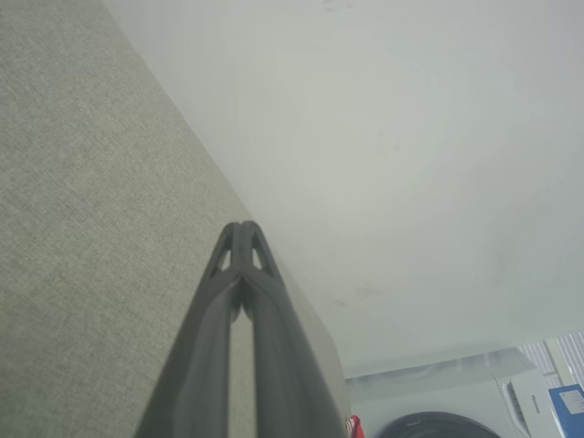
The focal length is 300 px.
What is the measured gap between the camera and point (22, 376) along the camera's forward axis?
0.12 meters

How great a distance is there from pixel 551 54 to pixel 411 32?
0.855ft

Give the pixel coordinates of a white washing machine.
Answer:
[449, 402]

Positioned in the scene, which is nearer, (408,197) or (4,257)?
(4,257)

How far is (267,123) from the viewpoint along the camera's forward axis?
584 millimetres

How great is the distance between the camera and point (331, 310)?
0.97m

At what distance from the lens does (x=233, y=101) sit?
552mm

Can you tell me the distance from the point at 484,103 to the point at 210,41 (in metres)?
0.52

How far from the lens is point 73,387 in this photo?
0.468 feet

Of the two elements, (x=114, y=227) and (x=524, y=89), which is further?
(x=524, y=89)

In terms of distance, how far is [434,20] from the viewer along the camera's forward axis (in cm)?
50.2

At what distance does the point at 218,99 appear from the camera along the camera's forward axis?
547 millimetres

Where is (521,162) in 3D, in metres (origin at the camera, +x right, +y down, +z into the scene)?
(0.485, -0.121, 0.681)

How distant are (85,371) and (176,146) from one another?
237mm

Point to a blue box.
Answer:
(577,411)

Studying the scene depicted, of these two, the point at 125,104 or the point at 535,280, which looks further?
the point at 535,280

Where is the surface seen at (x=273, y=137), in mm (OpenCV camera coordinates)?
(-37, -166, 604)

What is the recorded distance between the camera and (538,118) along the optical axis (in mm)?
622

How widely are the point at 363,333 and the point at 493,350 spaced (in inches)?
18.49

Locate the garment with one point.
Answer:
(354, 427)
